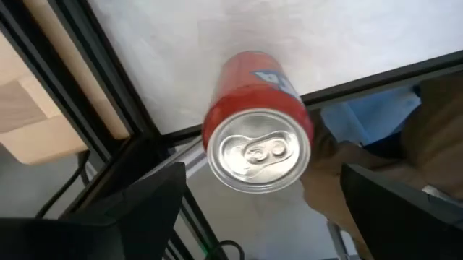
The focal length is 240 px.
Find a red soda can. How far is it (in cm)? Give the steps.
Pixel: (257, 108)
Edge pixels: (203, 146), (302, 103)
Apparent size = sqrt((302 - 203)^2 + (146 - 103)^2) = 108 px
True size: about 6.5 cm
Distance from the camera = focal length * true size / apparent size = 240 * 6.5 / 108 = 14.4 cm
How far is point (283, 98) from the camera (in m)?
0.136
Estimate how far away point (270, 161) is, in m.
0.140
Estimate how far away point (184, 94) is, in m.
0.261
